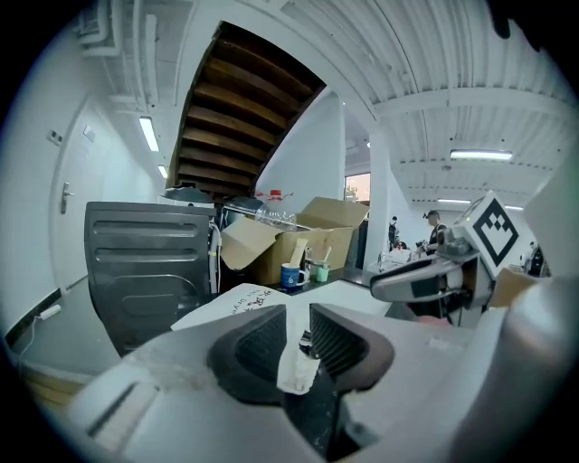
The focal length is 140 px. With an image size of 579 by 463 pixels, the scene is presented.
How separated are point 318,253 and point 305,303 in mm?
306

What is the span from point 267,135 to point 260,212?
4.789 ft

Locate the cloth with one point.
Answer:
[294,366]

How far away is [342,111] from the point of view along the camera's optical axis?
111.7 centimetres

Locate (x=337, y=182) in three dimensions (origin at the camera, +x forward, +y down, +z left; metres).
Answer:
(1.155, -0.481, -0.394)

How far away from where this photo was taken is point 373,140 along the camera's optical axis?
158.7 cm

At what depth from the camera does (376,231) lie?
5.213 feet

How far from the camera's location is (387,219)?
1.53 meters

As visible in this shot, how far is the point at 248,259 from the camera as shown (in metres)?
0.48

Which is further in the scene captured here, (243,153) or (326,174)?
(243,153)

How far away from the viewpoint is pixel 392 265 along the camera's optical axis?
1356mm

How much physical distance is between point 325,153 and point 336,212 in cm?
69.9

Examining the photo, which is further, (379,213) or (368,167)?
(368,167)

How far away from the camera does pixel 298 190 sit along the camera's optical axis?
60.46 inches

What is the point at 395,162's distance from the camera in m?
2.40

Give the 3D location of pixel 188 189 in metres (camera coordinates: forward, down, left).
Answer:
(0.956, -0.390, 0.893)

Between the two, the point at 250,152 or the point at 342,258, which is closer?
the point at 342,258

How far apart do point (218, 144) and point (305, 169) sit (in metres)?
1.13
